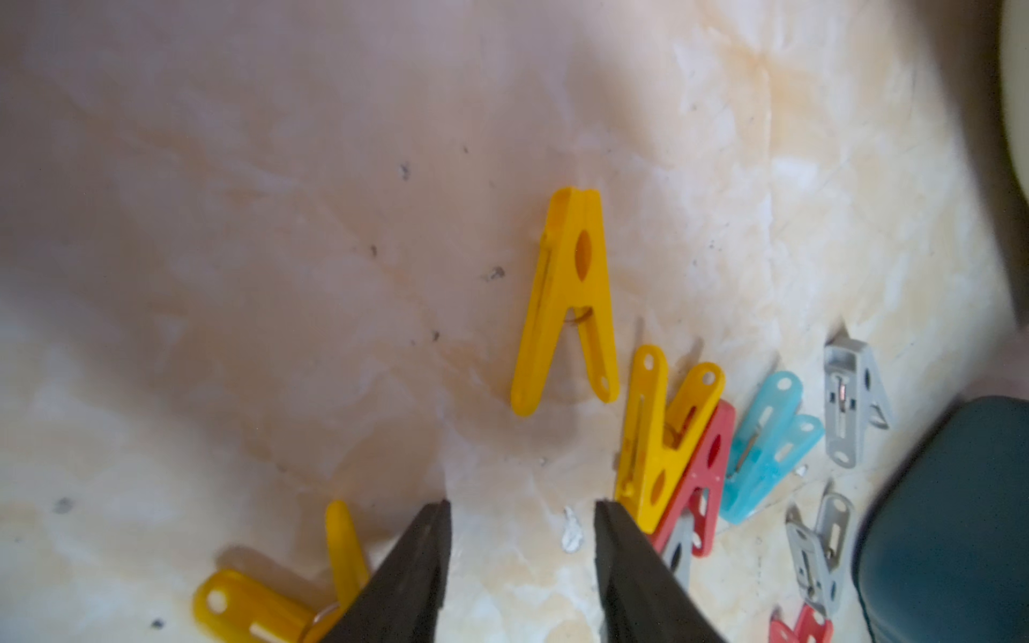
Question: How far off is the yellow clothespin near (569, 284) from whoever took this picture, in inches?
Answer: 4 inches

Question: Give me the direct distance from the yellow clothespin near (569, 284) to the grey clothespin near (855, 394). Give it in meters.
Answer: 0.14 meters

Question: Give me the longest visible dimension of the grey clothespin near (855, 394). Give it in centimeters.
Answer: 5 centimeters

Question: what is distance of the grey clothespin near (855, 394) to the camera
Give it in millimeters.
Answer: 148 millimeters

